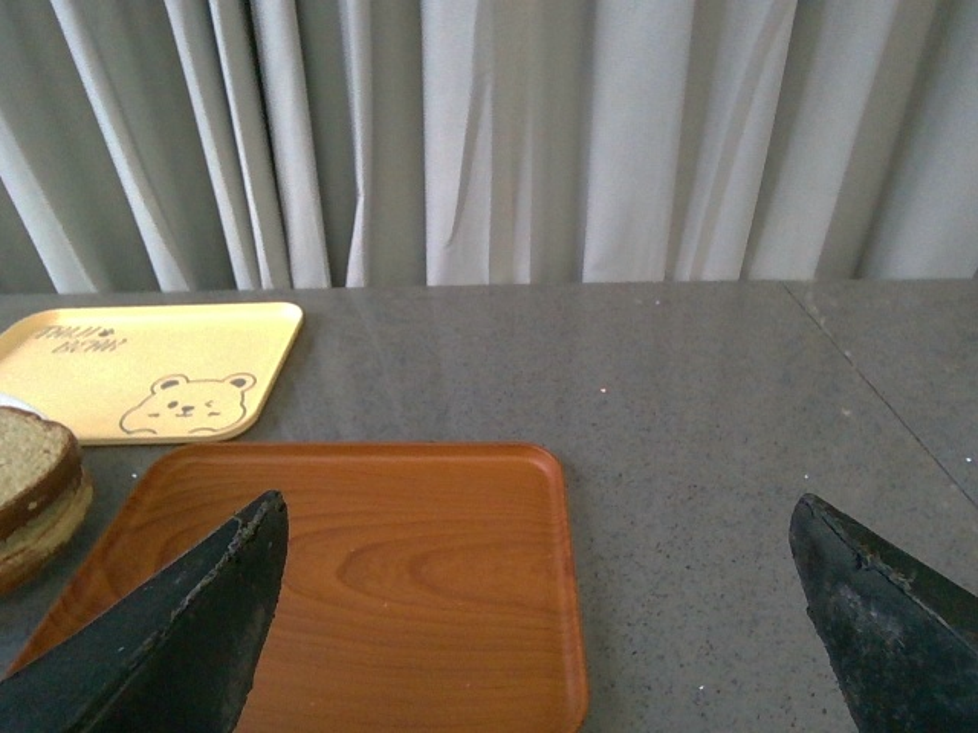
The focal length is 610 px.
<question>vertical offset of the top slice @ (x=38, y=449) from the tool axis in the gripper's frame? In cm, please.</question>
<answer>Down by 15.9 cm</answer>
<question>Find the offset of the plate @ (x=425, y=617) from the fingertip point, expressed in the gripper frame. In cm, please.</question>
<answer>Left by 4.5 cm, down by 22.7 cm, forward by 15.7 cm</answer>
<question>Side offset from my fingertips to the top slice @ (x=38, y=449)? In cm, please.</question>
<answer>Left by 28.9 cm</answer>
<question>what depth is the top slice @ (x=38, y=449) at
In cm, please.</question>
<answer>37.4 cm</answer>
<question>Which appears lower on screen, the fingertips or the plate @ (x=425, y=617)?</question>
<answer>The plate @ (x=425, y=617)</answer>
